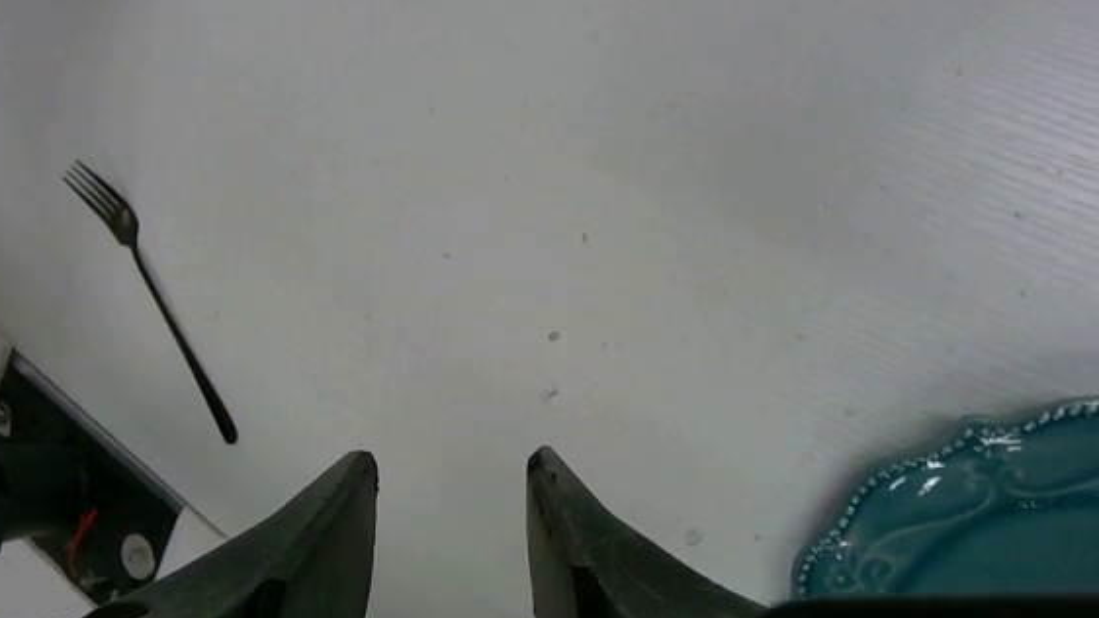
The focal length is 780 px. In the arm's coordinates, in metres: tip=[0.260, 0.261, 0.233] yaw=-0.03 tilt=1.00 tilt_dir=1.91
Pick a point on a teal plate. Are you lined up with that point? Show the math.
Teal plate: pixel (992, 513)
Spot straight below the gripper: (704, 420)
Error right in the picture ≈ 0.102 m
Error up in the picture ≈ -0.032 m
Picture right, in the arm's axes = (cos(yaw), sin(yaw)) = (cos(-0.03), sin(-0.03)) = (1.000, -0.030)
Picture up, in the arm's axes = (-sin(yaw), cos(yaw)) = (0.030, 1.000)
Move = error right × picture right + error up × picture up = 0.102 × (1.000, -0.030) + (-0.032) × (0.030, 1.000) = (0.101, -0.035) m
New position = tip + move = (0.260, 0.261) + (0.101, -0.035) = (0.361, 0.226) m
Distance to move = √(0.101² + (-0.035)²) = 0.107 m
Lined up (within 0.02 m)? 0.107 ≥ 0.02, so no
